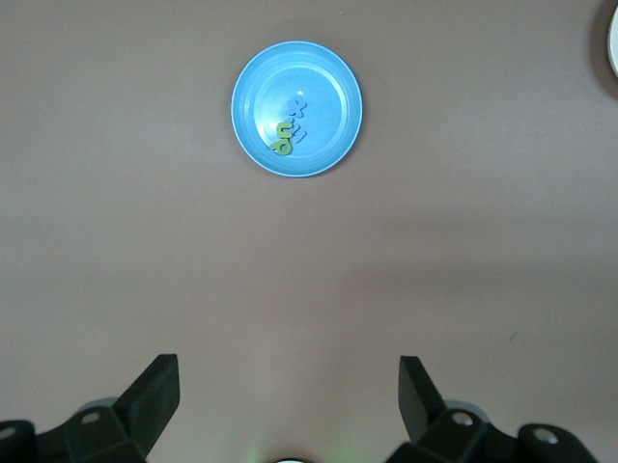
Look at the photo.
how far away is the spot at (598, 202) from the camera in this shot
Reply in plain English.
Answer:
I'd say 23.5 inches.
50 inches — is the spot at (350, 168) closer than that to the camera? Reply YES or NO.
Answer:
YES
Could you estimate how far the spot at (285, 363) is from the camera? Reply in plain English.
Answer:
Estimated at 26.0 inches.
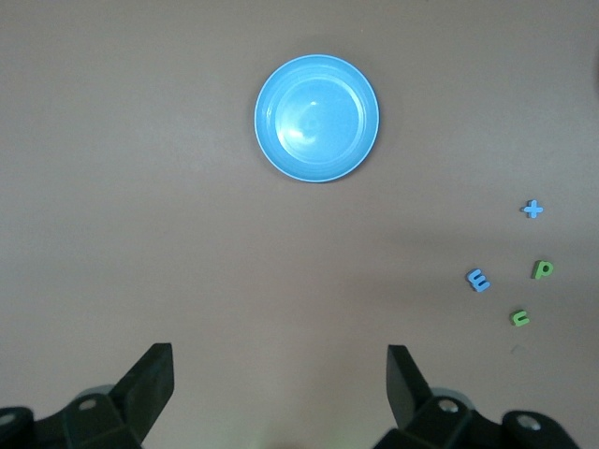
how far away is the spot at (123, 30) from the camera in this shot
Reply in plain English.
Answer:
I'd say 23.8 inches.
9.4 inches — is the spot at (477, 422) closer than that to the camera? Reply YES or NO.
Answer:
YES
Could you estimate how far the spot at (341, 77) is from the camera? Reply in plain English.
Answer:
Estimated at 22.8 inches.
